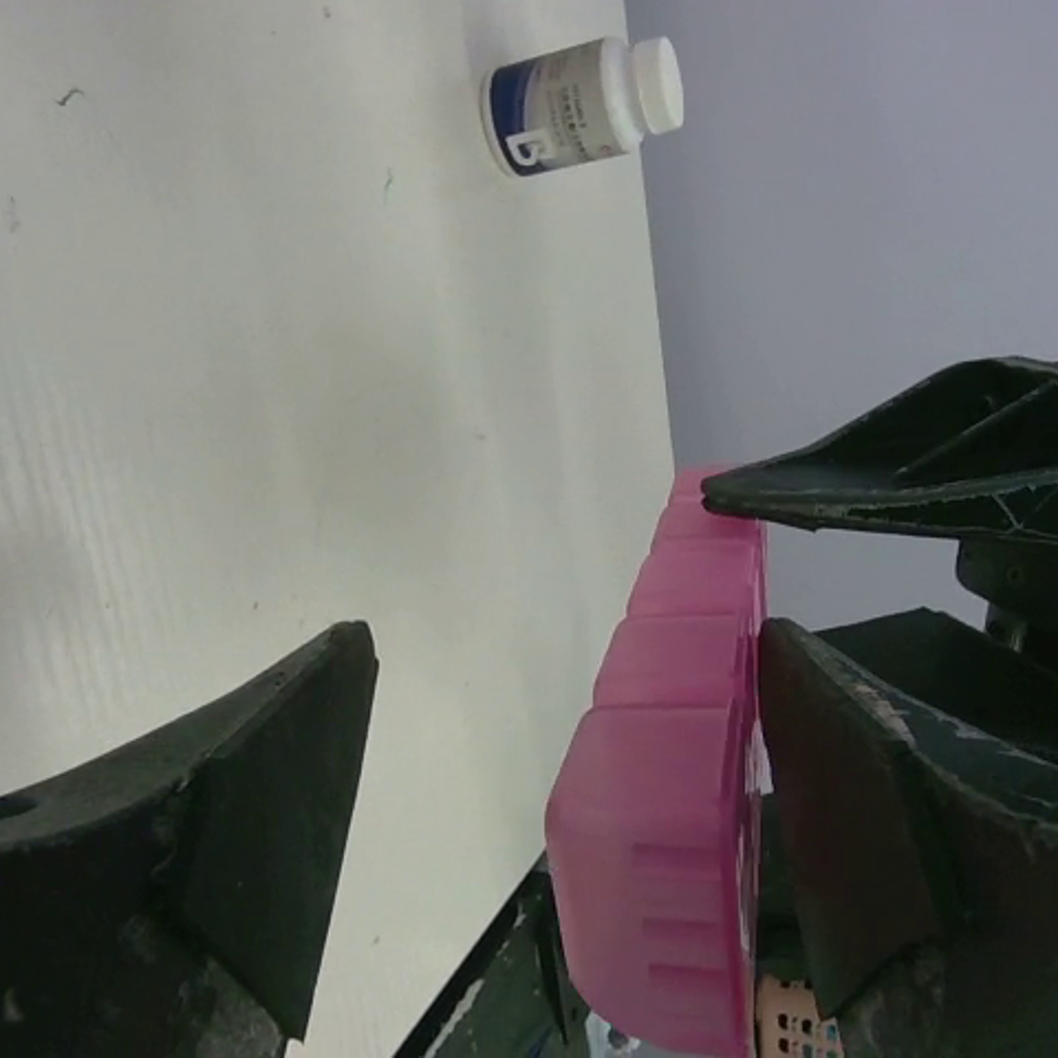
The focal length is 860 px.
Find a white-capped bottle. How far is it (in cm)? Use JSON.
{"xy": [583, 104], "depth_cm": 38.5}
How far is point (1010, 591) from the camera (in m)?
0.21
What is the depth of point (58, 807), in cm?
7.4
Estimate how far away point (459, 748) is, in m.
0.35
